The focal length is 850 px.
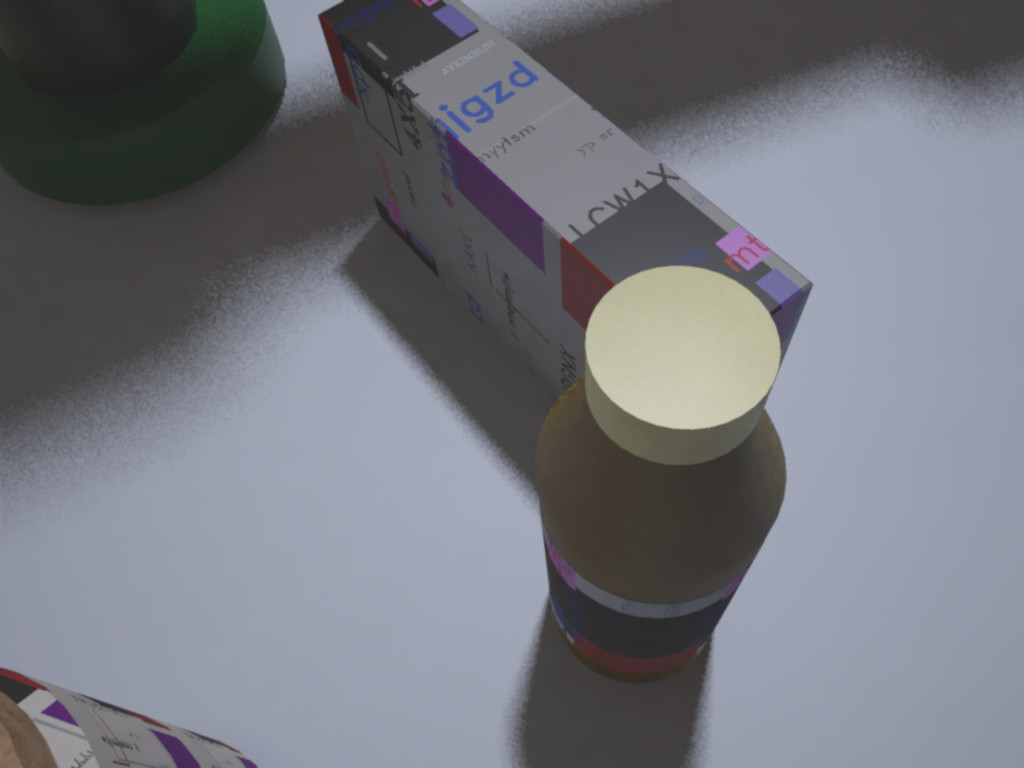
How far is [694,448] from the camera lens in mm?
132

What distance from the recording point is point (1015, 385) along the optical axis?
0.29m

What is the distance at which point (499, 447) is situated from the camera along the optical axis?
28.9 cm

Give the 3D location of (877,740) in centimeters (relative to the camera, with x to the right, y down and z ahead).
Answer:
(10.2, 9.9, 23.7)

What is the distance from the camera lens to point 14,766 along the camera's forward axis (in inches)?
5.06

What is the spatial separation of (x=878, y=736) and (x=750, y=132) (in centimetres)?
23.2

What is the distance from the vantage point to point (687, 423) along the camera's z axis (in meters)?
0.13

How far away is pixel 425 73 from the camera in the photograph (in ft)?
0.80

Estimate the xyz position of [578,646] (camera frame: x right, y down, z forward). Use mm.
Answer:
(18, 73, 237)

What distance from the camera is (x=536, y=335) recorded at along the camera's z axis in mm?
270

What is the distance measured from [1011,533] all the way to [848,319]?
0.09 m

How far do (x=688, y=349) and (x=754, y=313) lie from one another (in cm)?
1.3

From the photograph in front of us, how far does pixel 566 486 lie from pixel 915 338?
19.4 centimetres

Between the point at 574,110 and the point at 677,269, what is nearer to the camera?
the point at 677,269

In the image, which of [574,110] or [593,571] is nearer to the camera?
[593,571]

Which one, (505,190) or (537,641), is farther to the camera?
(537,641)

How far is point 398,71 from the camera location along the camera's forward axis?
24.5 cm
